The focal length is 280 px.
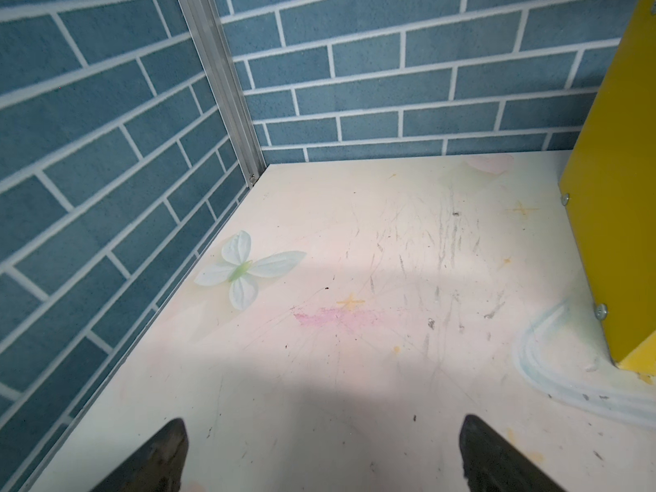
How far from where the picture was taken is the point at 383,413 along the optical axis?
171 mm

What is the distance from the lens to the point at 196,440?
0.175 meters

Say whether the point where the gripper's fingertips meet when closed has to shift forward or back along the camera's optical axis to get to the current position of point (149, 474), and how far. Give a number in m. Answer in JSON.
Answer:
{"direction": "back", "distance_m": 0.024}

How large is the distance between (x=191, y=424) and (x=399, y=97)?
42.3 centimetres

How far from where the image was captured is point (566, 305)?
0.207 m

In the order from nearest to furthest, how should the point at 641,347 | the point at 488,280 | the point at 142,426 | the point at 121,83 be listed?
the point at 641,347, the point at 142,426, the point at 488,280, the point at 121,83

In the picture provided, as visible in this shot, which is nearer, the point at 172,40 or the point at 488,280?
the point at 488,280

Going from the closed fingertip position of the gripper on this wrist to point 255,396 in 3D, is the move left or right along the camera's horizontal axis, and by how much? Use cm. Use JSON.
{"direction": "left", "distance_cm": 4.9}

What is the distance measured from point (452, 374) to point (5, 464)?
1.149ft

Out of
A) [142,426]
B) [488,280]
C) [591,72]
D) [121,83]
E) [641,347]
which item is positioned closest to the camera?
[641,347]

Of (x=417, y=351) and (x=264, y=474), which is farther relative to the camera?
(x=417, y=351)

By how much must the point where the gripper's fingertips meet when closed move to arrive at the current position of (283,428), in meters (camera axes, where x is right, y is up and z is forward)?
(-0.026, -0.054, 0.083)

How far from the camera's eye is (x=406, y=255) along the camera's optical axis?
271 mm

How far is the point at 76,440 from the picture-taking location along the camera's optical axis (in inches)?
7.46

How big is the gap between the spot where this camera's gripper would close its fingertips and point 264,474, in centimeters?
10.2

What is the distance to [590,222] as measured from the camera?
0.751 feet

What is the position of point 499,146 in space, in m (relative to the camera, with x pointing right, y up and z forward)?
(0.239, 0.128, 0.402)

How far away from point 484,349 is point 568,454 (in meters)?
0.064

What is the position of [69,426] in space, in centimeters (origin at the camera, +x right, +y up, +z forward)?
(-24.4, -15.8, 24.1)

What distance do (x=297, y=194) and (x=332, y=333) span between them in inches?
8.76

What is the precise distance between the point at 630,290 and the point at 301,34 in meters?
0.416

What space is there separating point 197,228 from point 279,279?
192 millimetres

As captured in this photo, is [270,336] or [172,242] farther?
[172,242]

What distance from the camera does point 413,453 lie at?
0.153 m

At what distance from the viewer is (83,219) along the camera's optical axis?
260mm

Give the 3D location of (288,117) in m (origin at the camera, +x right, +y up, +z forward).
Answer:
(-0.064, 0.192, 0.459)

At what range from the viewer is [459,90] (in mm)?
376
